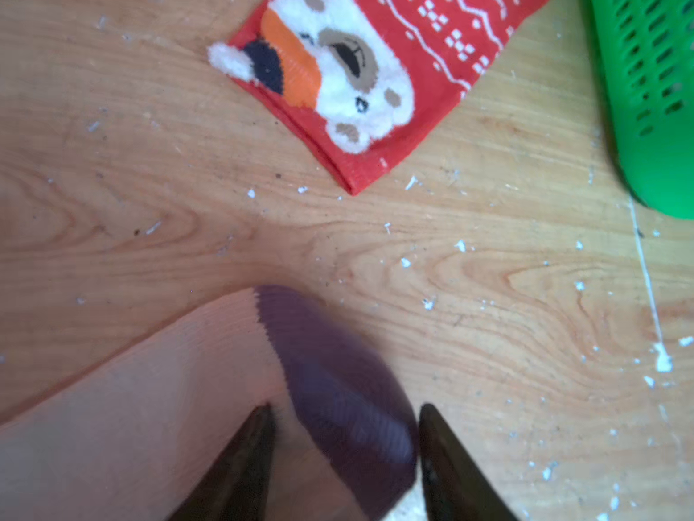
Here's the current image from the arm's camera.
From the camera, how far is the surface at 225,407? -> roughly 9.4 centimetres
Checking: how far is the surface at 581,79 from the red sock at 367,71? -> roughly 12.7 centimetres
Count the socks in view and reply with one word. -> Two
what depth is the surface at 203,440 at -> roughly 9.2 centimetres
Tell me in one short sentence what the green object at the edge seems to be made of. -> It seems to be made of plastic.
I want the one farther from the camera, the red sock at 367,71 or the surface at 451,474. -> the red sock at 367,71
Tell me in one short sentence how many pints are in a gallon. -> There are 8 pints in a gallon.
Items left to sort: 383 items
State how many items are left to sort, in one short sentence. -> There are 383 items left to sort.
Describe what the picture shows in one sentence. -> A gripper's dark fingers are at a pinkish-beige sock with a purple end on a worn wooden surface, with a red sock bearing an animal face and part of a green perforated container nearby.
